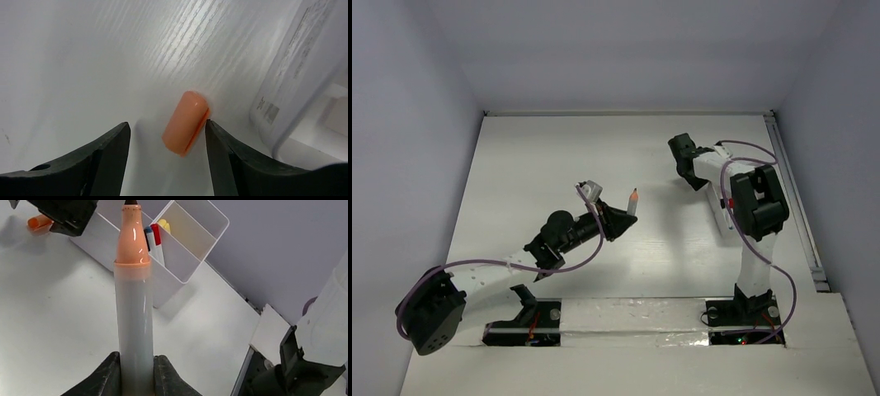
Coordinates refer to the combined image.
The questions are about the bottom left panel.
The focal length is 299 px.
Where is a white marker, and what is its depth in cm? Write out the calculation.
Pixel: (135, 330)
Edges: (116, 313), (151, 312)
Size in pixels = √((151 − 116)² + (313 − 312)²) = 35 px
Real size ≈ 1.4 cm
Depth = focal length × real size ÷ size in pixels = 299 × 1.4 ÷ 35 = 12.0 cm
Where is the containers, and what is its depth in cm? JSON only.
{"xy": [179, 227], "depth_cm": 48.1}
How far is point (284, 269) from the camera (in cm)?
65.9
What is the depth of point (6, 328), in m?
0.32
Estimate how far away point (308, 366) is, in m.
0.39
